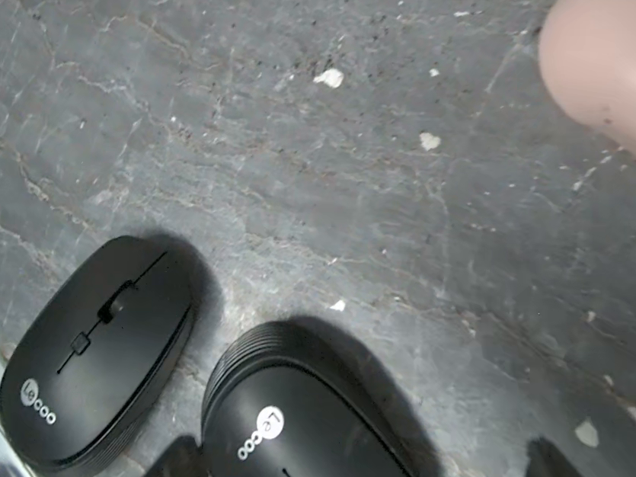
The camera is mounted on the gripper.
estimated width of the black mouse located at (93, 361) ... 0.059 m.
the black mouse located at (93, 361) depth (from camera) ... 0.201 m.
